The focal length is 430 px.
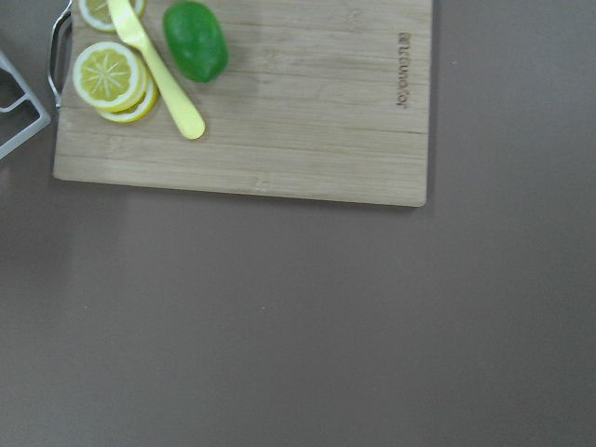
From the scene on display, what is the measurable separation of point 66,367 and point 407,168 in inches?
13.83

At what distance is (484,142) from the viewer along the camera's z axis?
0.40 metres

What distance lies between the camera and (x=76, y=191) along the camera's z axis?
0.40 meters

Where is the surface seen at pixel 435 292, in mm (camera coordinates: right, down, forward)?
(122, 60, 388)

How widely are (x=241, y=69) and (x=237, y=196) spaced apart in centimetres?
11.3

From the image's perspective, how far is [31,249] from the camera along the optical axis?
0.40 meters

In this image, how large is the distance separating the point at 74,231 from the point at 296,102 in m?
0.23

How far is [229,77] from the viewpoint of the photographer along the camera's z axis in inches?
15.23

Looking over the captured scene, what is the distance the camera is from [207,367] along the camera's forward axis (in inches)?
15.19

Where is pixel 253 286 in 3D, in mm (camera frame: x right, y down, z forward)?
(-40, 54, 390)

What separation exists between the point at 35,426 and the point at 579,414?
1.581ft

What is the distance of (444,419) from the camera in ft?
1.25

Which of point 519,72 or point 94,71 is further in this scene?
point 519,72

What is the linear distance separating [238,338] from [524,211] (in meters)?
0.28

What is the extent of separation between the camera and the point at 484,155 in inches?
15.55

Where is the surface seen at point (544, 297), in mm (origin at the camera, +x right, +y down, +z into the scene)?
(219, 64, 386)

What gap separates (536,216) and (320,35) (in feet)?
0.83

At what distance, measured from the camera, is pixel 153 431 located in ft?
1.26

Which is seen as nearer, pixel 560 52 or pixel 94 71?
pixel 94 71

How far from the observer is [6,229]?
0.40 metres
